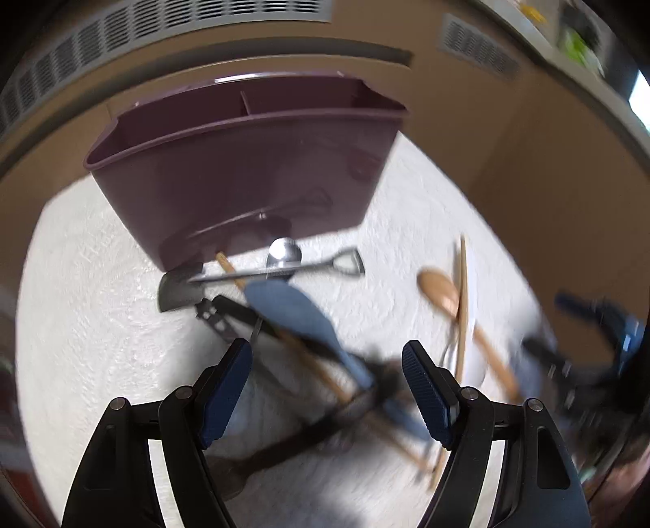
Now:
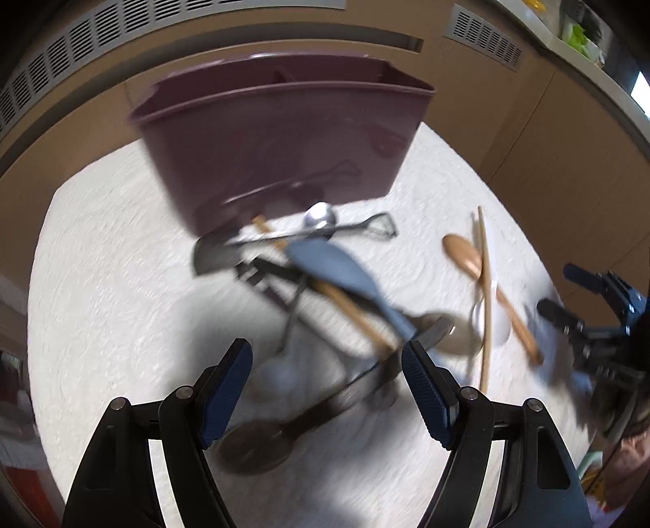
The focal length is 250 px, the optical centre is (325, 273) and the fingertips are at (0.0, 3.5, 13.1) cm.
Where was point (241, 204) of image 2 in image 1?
[206, 237]
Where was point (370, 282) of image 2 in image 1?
[329, 327]
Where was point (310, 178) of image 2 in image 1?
[277, 210]
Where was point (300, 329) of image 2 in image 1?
[255, 373]
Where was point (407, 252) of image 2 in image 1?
[376, 289]
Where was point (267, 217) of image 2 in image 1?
[229, 253]
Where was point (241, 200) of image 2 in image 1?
[206, 234]
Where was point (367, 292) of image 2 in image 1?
[324, 339]
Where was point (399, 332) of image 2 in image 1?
[357, 380]
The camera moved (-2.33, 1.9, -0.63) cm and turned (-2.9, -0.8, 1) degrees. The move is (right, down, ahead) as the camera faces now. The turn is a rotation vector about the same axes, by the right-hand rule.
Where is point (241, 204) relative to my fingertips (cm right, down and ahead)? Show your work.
In image 1: (206, 237)
Lens distortion: too large to triangulate
Depth by eye ≈ 13.9 cm
Right of the camera ≈ -5.0 cm
Down from the camera ≈ -4.2 cm
Offset = (right, down, depth) − fingertips = (-5.0, -4.2, 13.9) − (0.0, 3.5, 13.1) = (-5.0, -7.7, 0.8) cm
Would the fingertips close on that exact spot? no
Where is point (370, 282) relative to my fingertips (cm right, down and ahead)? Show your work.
In image 1: (329, 327)
Lens distortion: small
With the camera's turn undone = (329, 327) rotated by (2.9, 0.8, -1) degrees = (333, 314)
Shift in x = 333 − 370 = -37 px
Pixels from centre = 333 − 325 = 8 px
Depth = (focal length × move right − pixels from centre × move ahead) ÷ shift = (250 × (-2.33) − 8 × (-0.63)) ÷ (-37) = (-582.5 − (-5.04)) ÷ (-37) = -577.46 ÷ (-37) = 15.6 cm
Right of the camera = (x − centre x) × depth ÷ focal length = (370 − 325) × 15.6 ÷ 250 = 2.8 cm
Down from the camera = (y − centre y) × depth ÷ focal length = (282 − 273) × 15.6 ÷ 250 = 0.6 cm
Offset = (right, down, depth) − fingertips = (2.8, 0.6, 15.6) − (0.0, 3.5, 13.1) = (2.8, -2.9, 2.5) cm
Would the fingertips close on that exact spot? no
